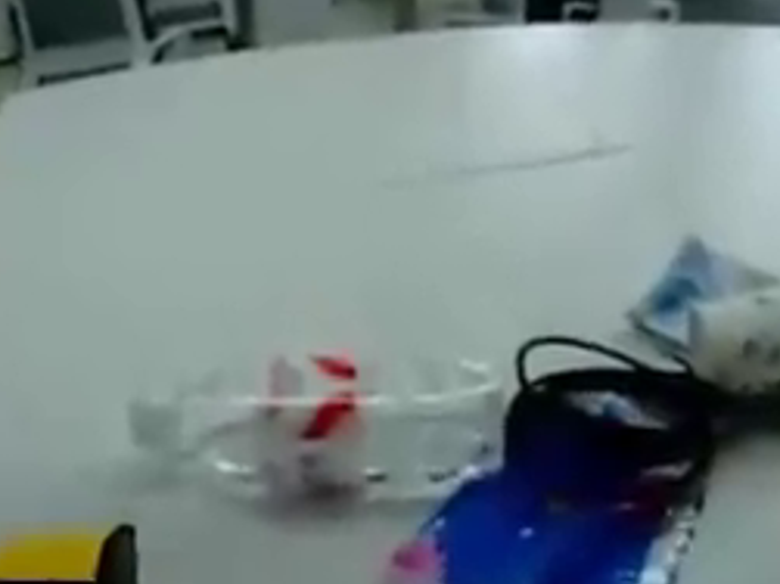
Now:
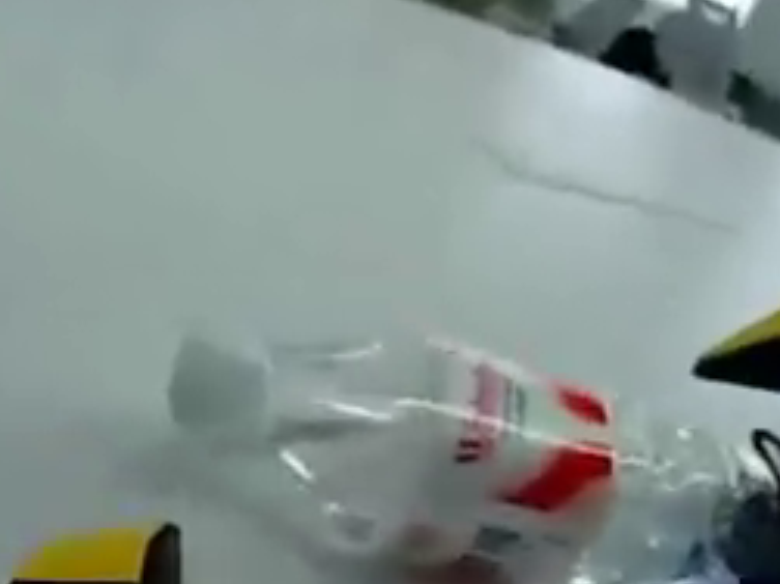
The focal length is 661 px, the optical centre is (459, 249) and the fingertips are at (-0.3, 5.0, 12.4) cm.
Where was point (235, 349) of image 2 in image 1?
[153, 400]
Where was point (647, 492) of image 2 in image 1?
[423, 412]
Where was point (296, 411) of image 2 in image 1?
[208, 423]
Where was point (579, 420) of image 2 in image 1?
[334, 380]
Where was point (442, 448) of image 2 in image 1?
[263, 421]
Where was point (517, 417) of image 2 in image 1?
[296, 390]
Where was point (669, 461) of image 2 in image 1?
[440, 389]
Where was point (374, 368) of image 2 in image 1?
[235, 384]
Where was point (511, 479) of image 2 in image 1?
[299, 426]
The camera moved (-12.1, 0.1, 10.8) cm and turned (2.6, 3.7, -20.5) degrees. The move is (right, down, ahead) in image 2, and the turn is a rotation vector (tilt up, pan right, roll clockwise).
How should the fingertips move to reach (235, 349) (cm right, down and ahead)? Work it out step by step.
In image 1: (153, 400)
Lens distortion: too large to triangulate
Depth ≈ 15.7 cm
Right of the camera ≈ -5.6 cm
Down from the camera ≈ 2.5 cm
From the fingertips = (right, down, depth) − fingertips = (-5.6, 2.5, 15.7) − (-0.3, 5.0, 12.4) = (-5.3, -2.5, 3.3) cm
Is that point where the fingertips would close? no
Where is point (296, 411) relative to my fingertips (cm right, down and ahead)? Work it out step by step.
In image 1: (208, 423)
Lens distortion: too large to triangulate
Depth ≈ 16.0 cm
Right of the camera ≈ -4.1 cm
Down from the camera ≈ 4.1 cm
From the fingertips = (right, down, depth) − fingertips = (-4.1, 4.1, 16.0) − (-0.3, 5.0, 12.4) = (-3.8, -0.9, 3.6) cm
Is that point where the fingertips would close? no
